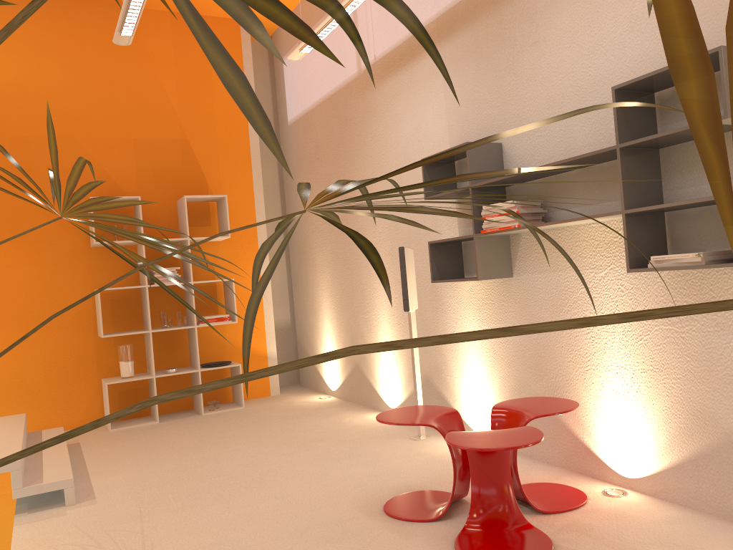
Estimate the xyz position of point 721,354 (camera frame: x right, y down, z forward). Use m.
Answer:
(1.46, 0.32, 2.61)

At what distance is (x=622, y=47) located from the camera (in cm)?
292

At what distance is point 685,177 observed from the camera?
8.83 ft

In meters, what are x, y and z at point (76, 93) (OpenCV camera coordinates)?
(-2.62, -1.64, 5.74)

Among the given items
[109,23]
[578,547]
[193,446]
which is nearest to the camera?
[578,547]

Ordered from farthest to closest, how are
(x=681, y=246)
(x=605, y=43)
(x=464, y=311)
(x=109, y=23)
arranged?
(x=109, y=23), (x=464, y=311), (x=605, y=43), (x=681, y=246)

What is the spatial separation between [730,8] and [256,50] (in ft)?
23.4

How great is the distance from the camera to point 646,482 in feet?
9.77

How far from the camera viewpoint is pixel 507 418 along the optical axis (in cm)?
301

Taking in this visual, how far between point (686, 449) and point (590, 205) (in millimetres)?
1205

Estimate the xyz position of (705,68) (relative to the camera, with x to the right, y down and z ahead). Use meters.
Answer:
(0.23, -0.14, 0.44)

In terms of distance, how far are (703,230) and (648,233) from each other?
210 mm

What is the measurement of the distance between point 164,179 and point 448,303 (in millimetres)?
3233

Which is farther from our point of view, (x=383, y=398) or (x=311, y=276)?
(x=311, y=276)

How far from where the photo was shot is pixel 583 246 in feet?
10.6

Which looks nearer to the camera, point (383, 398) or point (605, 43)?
point (605, 43)

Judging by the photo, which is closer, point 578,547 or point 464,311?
point 578,547

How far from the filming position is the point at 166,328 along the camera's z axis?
5.75 meters

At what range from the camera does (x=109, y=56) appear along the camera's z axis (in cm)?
588

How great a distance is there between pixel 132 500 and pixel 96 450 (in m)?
1.44

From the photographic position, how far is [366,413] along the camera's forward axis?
17.3 ft

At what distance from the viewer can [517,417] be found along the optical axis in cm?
295

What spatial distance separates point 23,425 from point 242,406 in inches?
77.6
